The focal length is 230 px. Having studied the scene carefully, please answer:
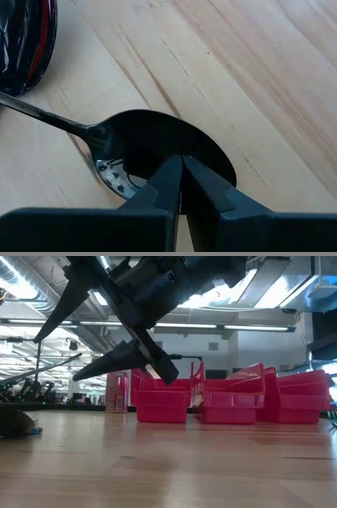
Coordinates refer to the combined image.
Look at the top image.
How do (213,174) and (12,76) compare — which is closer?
(213,174)

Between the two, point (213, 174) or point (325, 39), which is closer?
point (213, 174)

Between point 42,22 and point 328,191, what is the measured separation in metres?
0.148

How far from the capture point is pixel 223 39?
110mm

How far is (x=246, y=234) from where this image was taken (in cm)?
4.3

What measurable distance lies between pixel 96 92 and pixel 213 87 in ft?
0.186

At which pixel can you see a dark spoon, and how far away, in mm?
[165, 143], 97 mm

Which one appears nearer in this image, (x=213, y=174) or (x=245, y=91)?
(x=213, y=174)

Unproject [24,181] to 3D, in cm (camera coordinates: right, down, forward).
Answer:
(-7.0, 2.7, 10.7)

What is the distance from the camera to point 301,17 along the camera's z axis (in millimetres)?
110

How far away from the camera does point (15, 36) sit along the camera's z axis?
10.2 centimetres

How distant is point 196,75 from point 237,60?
21 millimetres

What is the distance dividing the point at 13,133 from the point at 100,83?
0.050 meters

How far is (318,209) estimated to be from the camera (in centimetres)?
9.9

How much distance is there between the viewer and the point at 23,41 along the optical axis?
0.335 feet

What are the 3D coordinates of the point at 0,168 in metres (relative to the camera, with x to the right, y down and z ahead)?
(-0.083, 0.021, 0.109)

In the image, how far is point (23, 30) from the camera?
10.1 centimetres

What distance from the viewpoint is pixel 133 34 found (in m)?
0.113
